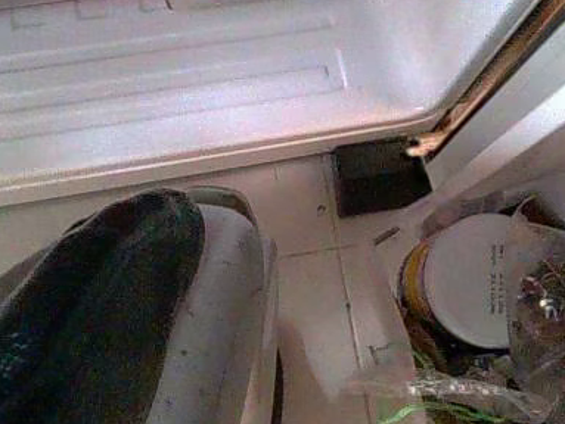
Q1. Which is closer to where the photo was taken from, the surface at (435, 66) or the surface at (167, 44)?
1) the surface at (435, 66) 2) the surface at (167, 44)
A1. 1

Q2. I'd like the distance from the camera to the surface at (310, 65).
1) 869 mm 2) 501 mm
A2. 2

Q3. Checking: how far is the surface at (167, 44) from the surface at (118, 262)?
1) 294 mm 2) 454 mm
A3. 2

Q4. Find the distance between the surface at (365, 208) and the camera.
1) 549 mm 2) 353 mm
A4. 1

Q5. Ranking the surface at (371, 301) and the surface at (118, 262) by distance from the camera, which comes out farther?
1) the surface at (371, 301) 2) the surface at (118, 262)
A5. 1

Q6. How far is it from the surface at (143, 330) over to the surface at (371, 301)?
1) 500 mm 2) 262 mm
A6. 1

